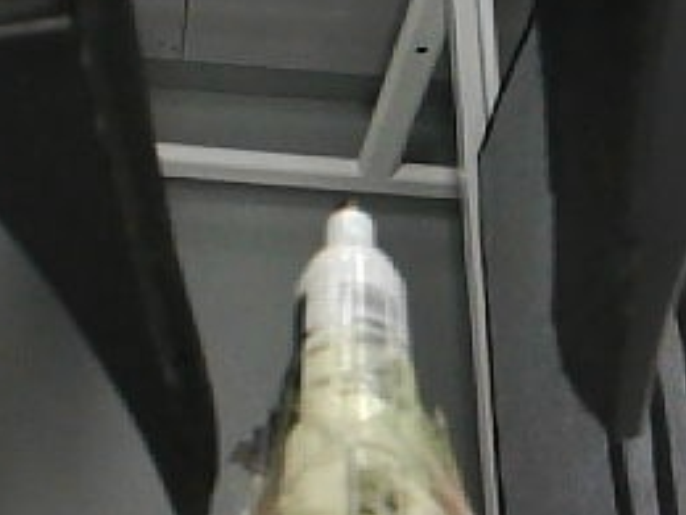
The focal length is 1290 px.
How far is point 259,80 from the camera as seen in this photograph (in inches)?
48.63

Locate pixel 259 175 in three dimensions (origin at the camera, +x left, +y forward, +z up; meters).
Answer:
(0.078, 1.228, 0.077)

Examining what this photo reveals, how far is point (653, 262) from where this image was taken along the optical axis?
14.9 cm

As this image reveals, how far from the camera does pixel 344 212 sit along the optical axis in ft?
0.568

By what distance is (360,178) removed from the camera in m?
1.221

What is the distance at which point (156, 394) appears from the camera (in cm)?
14.5

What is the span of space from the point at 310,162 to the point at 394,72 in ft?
0.583

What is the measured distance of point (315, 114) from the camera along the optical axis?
4.145 feet

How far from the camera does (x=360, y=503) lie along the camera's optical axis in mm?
120

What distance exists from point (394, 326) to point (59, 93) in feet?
0.170

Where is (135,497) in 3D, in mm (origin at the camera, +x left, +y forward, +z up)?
(180, 1111, -208)

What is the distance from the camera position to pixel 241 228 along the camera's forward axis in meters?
1.248

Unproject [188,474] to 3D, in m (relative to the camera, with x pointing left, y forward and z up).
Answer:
(0.019, 0.154, -0.026)

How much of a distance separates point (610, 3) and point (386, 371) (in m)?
0.046

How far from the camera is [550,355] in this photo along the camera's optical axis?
63.5cm

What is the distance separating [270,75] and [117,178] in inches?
43.74
